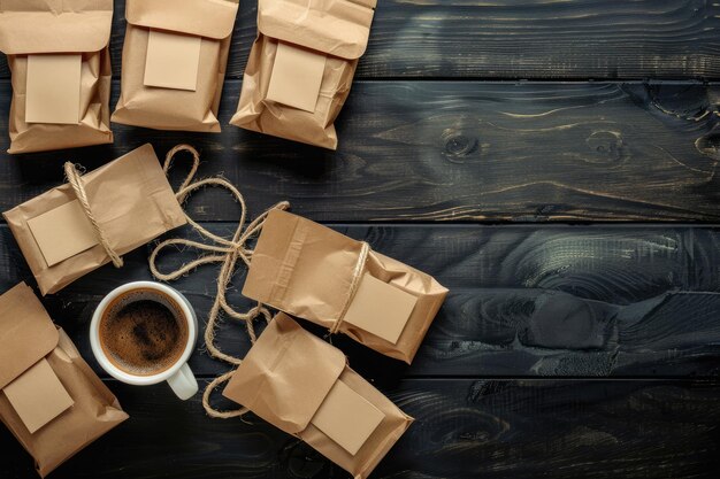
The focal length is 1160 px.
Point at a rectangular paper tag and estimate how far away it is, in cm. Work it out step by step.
Pixel: (347, 417)
Edge pixels: (326, 396), (367, 439)
Size in the image = √((367 − 326)² + (439 − 396)²) = 59 px
Real size ≈ 5.2 cm
Depth = focal length × real size / size in the image = 1160 × 5.2 / 59 = 102.2 cm
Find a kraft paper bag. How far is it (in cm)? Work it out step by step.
Pixel: (342, 286)
Edge pixels: (257, 247), (429, 323)
Size in the image = √((429 − 257)² + (323 − 247)²) = 188 px
Real size ≈ 16.4 cm
Depth = focal length × real size / size in the image = 1160 × 16.4 / 188 = 101.2 cm
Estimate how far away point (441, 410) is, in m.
1.05
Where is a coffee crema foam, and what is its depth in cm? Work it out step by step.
Pixel: (143, 332)
Edge pixels: (100, 327), (186, 337)
Size in the image = √((186 − 100)² + (337 − 327)²) = 87 px
Real size ≈ 7.7 cm
Depth = focal length × real size / size in the image = 1160 × 7.7 / 87 = 102.7 cm
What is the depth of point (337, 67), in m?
1.01
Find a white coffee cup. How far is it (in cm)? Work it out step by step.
Pixel: (173, 372)
Edge pixels: (107, 295), (197, 391)
Size in the image = √((197 − 107)² + (391 − 295)²) = 132 px
Real size ≈ 11.3 cm
Depth = focal length × real size / size in the image = 1160 × 11.3 / 132 = 99.3 cm
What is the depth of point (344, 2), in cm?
100.6
